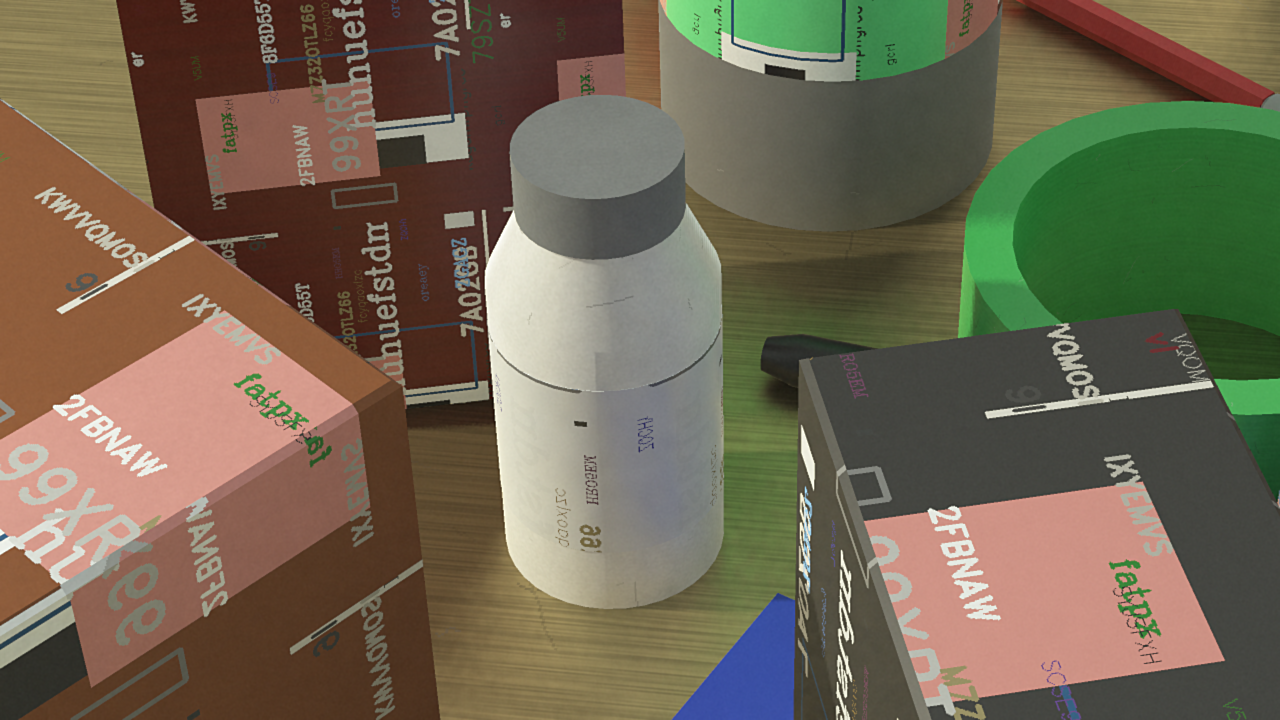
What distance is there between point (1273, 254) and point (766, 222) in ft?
0.363

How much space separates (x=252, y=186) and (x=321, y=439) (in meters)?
0.241

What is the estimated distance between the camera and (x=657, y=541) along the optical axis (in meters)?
0.493

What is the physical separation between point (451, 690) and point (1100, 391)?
0.246 meters

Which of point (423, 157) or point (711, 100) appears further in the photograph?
point (711, 100)

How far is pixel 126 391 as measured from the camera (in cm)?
27.4

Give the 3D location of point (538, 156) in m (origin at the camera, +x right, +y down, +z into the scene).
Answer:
(-0.017, -0.035, 0.456)

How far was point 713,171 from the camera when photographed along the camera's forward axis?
1.934ft

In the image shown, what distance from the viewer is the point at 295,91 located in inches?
19.34

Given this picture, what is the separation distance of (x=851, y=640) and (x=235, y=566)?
0.062 metres

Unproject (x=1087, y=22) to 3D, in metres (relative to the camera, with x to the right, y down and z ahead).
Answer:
(0.106, -0.080, 0.636)

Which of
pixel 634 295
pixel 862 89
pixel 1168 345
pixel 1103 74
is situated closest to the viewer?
pixel 1168 345

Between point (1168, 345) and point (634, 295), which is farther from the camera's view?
point (634, 295)

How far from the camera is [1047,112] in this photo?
61.8cm

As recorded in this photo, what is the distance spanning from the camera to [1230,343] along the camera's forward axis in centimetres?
55.5

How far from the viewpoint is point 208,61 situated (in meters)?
0.484

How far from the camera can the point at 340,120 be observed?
49.7 cm
